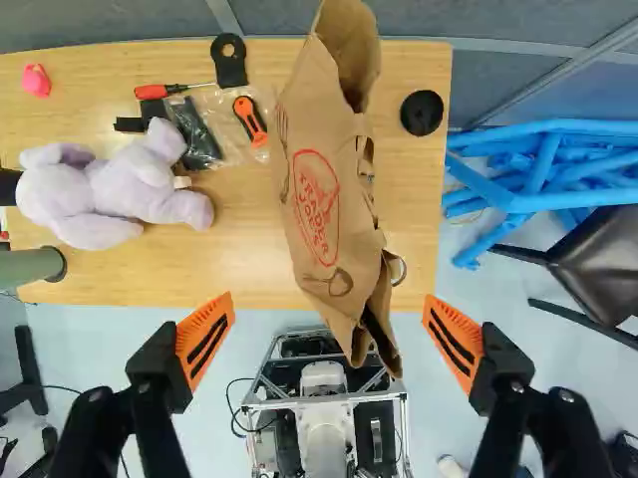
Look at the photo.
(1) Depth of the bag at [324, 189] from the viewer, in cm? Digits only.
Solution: 34.1
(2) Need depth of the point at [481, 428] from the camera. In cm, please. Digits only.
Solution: 142.0
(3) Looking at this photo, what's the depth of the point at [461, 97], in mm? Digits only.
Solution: 818
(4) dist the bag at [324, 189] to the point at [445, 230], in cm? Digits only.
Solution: 111.5
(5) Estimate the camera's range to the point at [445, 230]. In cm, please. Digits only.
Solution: 126.2
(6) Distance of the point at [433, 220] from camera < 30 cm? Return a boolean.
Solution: False
